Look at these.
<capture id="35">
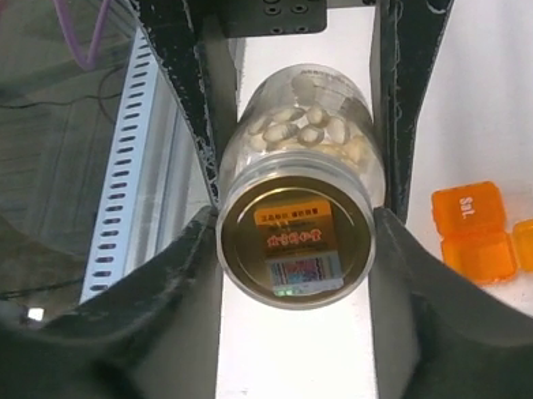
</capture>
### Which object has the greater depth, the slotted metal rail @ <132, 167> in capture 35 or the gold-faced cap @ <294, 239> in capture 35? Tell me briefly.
The slotted metal rail, by depth.

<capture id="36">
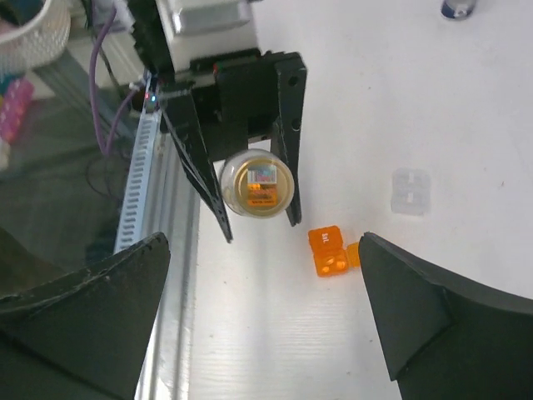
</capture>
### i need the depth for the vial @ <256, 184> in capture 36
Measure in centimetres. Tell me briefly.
About 20.3 centimetres from the camera.

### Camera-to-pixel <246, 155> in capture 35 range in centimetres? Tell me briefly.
14.4 centimetres, roughly.

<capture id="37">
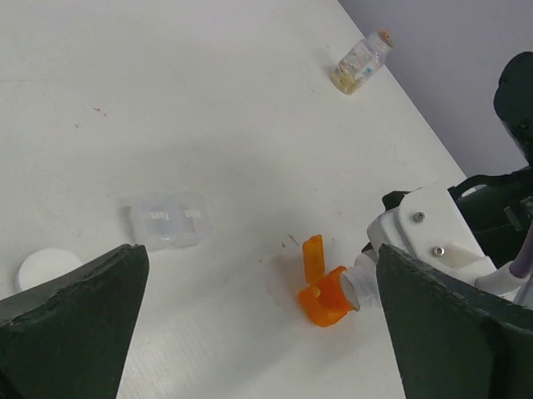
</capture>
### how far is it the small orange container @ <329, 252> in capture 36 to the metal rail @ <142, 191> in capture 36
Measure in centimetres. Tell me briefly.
It's about 30.6 centimetres.

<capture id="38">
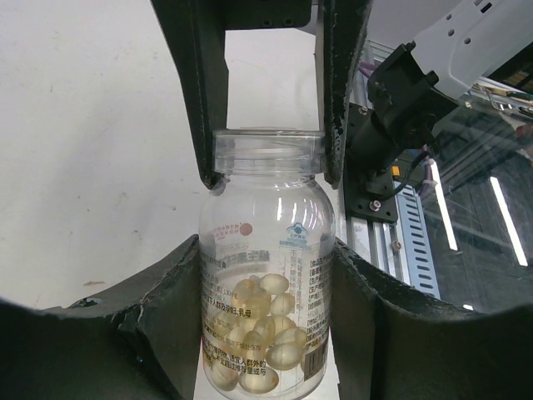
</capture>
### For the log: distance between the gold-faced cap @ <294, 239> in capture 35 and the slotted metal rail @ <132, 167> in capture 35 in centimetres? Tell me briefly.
approx 35.4 centimetres

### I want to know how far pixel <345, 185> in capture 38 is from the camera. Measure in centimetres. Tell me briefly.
Roughly 41.1 centimetres.

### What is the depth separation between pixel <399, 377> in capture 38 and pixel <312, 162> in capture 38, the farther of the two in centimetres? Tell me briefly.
Pixel <312, 162> in capture 38 sits 4.1 centimetres further back.

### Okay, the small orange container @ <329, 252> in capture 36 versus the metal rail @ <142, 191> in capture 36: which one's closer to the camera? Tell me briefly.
I'd say the small orange container.

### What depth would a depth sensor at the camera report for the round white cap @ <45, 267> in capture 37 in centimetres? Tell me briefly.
Approximately 25.5 centimetres.

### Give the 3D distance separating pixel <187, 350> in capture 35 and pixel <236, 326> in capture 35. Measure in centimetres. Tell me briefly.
I get 28.9 centimetres.

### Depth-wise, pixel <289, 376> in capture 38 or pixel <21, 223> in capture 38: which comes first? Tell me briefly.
Pixel <289, 376> in capture 38 is nearer the lens.

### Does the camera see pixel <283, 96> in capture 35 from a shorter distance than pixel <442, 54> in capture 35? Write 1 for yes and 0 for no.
1

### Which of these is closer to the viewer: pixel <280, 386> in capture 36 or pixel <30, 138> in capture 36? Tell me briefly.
That would be pixel <280, 386> in capture 36.

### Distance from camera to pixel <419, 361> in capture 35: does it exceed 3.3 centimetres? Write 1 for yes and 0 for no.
1

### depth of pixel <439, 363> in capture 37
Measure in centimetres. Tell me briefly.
It's about 9.5 centimetres away.

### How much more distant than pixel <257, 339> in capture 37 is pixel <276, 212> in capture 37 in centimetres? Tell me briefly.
Close to 8.6 centimetres.

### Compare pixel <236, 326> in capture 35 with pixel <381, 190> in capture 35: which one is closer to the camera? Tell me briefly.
Pixel <381, 190> in capture 35, I think.

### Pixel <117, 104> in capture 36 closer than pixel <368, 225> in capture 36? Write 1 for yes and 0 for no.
0

